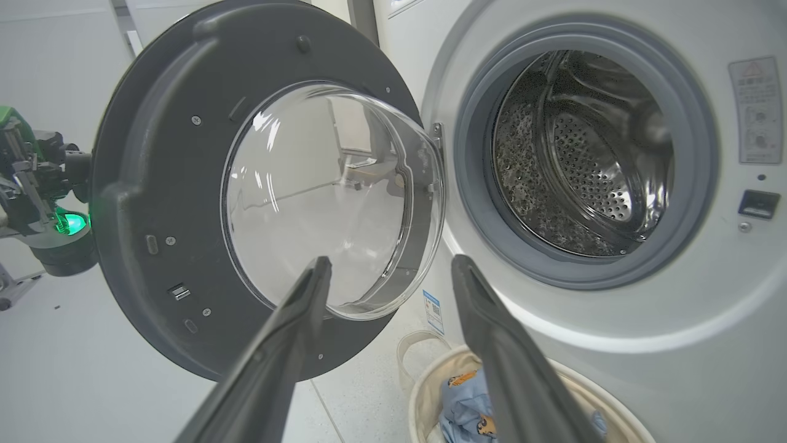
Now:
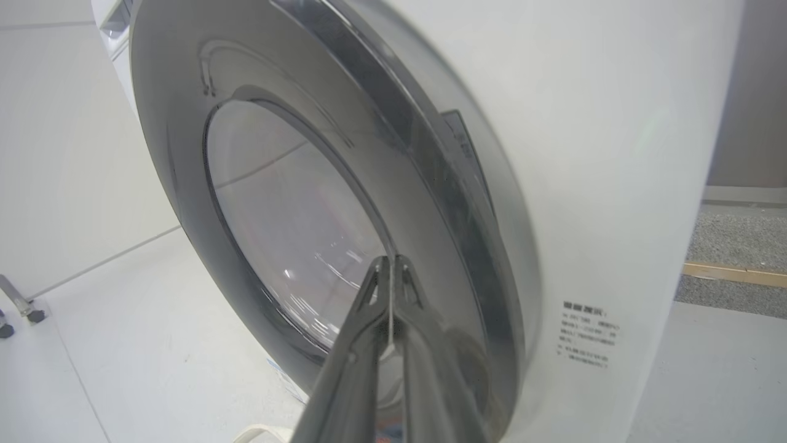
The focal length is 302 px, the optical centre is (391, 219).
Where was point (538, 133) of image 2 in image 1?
out of view
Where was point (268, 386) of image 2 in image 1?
[407, 315]
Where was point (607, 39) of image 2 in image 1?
out of view
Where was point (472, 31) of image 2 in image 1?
out of view
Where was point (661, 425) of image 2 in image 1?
out of view
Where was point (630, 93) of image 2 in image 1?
out of view
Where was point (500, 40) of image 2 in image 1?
out of view
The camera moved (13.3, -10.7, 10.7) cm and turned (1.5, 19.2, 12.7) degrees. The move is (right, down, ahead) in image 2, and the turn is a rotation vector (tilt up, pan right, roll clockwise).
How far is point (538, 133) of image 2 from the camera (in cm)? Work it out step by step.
Same point in image 1: out of view, so can't triangulate
Estimated depth ≈ 14.1 cm
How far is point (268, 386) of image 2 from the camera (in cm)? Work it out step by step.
Same point in image 1: (407, 315)
Lens distortion: small
Corrected for the turn = (407, 315) rotated by (-1.5, -19.2, -12.7) degrees = (327, 332)
Disparity in x = 327 − 268 = 59 px
Pixels from centre = 327 − 391 = -64 px
Depth = (focal length × move right − pixels from centre × move ahead) / disparity = (302 × 13.3 − (-64) × 10.7) / 59 = (4016.6 − (-684.8)) / 59 = 4701.4 / 59 = 79.7 cm
